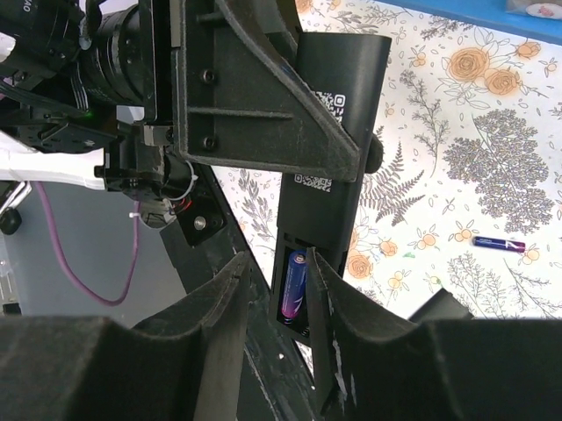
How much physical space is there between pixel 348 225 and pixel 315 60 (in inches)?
2.79

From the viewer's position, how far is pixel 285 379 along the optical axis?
425 millimetres

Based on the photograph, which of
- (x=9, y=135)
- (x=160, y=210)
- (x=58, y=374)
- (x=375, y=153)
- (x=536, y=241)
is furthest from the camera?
(x=160, y=210)

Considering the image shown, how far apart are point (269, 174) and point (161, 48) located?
312 millimetres

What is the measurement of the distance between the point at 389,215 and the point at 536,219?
14.0 cm

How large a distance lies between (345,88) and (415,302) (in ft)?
0.994

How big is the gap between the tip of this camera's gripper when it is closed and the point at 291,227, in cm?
2.2

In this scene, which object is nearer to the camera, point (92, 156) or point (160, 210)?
point (92, 156)

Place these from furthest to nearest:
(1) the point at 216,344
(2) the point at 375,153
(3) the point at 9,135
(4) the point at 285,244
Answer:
(3) the point at 9,135 > (4) the point at 285,244 > (2) the point at 375,153 > (1) the point at 216,344

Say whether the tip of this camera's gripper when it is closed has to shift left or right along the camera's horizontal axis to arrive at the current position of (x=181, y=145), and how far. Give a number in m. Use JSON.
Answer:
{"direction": "left", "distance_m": 0.045}

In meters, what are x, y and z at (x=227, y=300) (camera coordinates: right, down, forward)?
(-0.014, 0.023, 0.091)

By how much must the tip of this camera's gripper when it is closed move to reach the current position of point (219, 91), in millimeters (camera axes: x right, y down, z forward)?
(-27, -76, 9)

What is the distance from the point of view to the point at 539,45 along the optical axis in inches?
13.77

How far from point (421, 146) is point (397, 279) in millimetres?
151

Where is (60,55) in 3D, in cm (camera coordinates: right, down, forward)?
(-11.9, -8.5, 18.3)

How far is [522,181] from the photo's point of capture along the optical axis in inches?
13.49

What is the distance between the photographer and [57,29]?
0.175 metres

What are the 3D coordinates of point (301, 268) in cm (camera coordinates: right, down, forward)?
(1.0, 2.7, 16.9)

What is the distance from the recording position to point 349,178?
0.135 meters

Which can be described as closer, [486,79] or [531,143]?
[531,143]

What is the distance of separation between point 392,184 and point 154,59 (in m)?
0.306

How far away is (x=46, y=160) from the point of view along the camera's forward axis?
35.9cm

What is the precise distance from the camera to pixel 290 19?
168mm

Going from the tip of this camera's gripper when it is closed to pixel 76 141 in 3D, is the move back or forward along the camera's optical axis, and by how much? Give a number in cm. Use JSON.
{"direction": "forward", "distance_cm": 10.7}

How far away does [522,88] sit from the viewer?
1.155ft

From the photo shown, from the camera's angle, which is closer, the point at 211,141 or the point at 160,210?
the point at 211,141

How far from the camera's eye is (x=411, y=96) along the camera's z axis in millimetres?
398
